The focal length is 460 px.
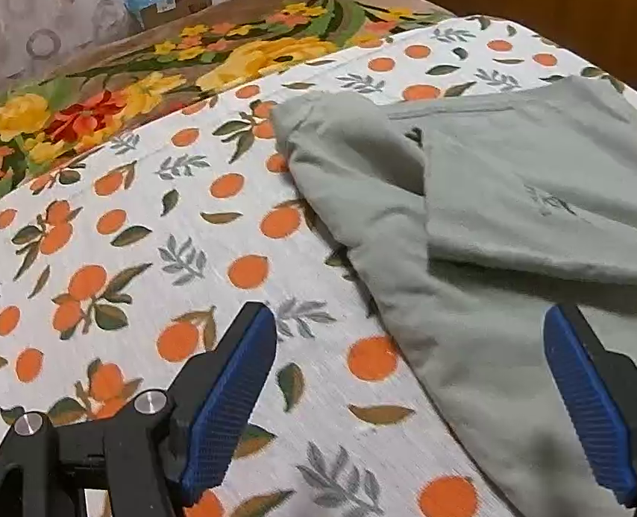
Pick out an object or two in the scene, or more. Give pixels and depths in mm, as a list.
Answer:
- pants (578,242): 170 mm
- orange-patterned bedspread (138,264): 232 mm

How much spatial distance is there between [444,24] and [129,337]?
33.3 centimetres

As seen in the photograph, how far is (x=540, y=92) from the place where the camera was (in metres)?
0.27

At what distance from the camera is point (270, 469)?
15.9 cm

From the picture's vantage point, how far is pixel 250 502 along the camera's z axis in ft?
0.50

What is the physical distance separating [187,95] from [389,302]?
0.79 meters

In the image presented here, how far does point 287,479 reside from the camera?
15.5 cm

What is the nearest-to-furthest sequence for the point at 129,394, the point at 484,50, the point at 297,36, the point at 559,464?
the point at 559,464
the point at 129,394
the point at 484,50
the point at 297,36

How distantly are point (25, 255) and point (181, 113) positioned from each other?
0.490 feet

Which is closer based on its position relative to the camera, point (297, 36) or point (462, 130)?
point (462, 130)

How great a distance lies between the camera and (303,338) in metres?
0.19

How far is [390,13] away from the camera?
0.99 m

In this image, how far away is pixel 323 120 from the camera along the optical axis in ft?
0.80

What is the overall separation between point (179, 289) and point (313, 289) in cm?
6.7

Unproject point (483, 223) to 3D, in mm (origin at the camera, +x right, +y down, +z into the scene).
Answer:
(66, -13, 178)

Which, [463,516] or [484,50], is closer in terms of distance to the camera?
[463,516]

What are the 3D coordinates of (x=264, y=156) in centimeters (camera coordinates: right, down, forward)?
(-3.3, -6.0, 27.0)

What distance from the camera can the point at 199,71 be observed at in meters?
0.90
